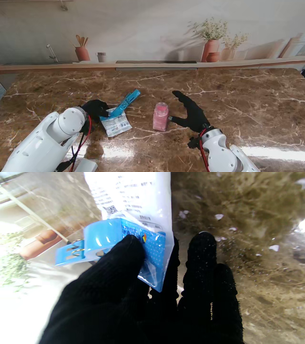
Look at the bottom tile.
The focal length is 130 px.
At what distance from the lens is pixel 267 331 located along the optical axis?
0.146 meters

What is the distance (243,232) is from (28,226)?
0.903 metres

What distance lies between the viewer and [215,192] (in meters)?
0.085

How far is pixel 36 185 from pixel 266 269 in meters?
0.456

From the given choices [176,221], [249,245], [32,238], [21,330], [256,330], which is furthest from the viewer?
[32,238]

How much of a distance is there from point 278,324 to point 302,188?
131 millimetres

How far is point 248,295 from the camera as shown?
0.419 ft

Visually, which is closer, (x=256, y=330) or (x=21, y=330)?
(x=256, y=330)

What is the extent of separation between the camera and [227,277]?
0.355 feet

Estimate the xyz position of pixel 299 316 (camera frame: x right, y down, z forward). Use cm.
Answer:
(12.3, 4.8, 10.7)

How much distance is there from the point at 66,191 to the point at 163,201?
8.85 inches

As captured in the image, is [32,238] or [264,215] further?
[32,238]

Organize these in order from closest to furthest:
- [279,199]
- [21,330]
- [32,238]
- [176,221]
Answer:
[279,199]
[176,221]
[21,330]
[32,238]

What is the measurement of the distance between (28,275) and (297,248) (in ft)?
2.485

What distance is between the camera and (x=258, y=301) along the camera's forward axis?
0.410 ft

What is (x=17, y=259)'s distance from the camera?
0.557m

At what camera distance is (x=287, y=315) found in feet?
0.375

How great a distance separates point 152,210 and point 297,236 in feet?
0.290

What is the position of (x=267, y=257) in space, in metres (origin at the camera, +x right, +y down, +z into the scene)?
(0.081, -0.002, 0.092)

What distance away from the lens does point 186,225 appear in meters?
0.117

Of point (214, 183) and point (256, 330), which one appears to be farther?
point (256, 330)

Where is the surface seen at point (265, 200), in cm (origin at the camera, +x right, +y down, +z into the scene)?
(6.3, -3.3, 7.2)

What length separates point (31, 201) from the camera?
1.447 feet
